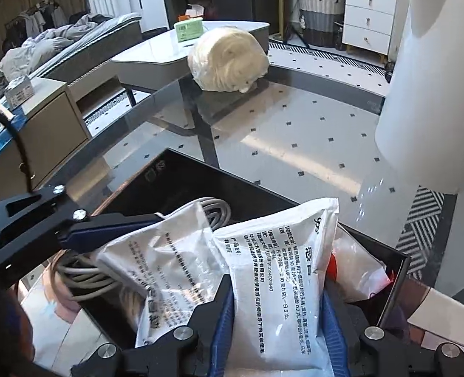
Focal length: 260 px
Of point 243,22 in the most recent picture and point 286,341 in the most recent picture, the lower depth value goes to point 286,341 in the most recent picture.
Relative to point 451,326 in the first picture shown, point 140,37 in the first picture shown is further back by 148.2 centimetres.
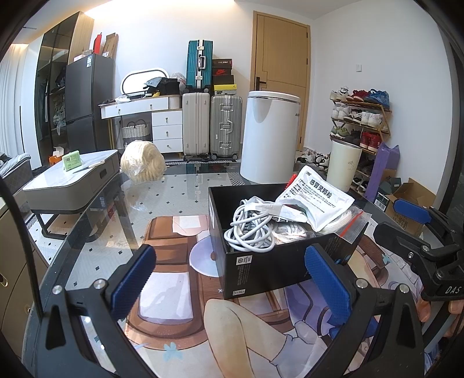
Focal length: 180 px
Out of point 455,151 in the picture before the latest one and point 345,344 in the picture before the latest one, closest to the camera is point 345,344 in the picture before the latest one.
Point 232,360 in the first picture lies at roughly 8.9 centimetres from the camera.
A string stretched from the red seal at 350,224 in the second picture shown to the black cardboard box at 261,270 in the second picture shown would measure 10.5 centimetres.
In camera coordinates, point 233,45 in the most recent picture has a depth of 173.4 centimetres.
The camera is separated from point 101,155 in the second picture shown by 93.8 centimetres.
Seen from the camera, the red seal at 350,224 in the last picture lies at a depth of 15.5 centimetres.
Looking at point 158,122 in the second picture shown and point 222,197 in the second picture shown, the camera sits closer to point 222,197 in the second picture shown.
